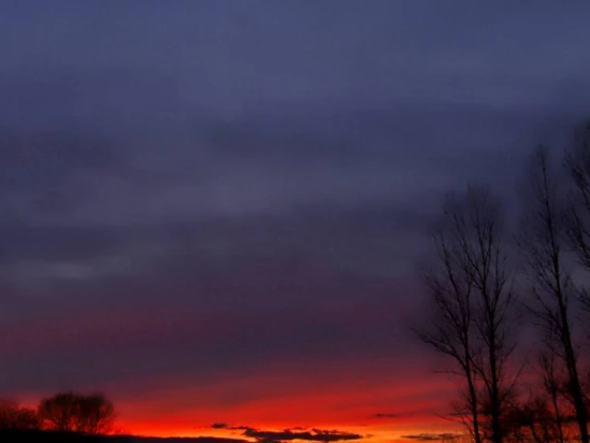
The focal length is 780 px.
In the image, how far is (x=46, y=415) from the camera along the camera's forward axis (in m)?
57.1

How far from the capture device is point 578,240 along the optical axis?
29289 mm

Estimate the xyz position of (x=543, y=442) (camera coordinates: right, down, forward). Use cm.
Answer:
(1020, 907, 3220)

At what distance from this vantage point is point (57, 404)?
57765 millimetres

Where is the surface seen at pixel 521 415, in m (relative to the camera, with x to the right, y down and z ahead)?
(9.53, 8.15, 32.91)

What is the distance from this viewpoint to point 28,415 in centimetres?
5761

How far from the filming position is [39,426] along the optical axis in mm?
55712

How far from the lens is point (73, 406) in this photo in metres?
58.1

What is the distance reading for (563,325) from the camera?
102ft

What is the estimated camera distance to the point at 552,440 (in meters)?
32.0

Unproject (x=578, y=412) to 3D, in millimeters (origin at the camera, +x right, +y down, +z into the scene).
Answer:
(11014, 7401, 30407)

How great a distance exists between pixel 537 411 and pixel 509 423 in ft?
6.32

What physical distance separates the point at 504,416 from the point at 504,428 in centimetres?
50

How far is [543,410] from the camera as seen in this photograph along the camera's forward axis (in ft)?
112
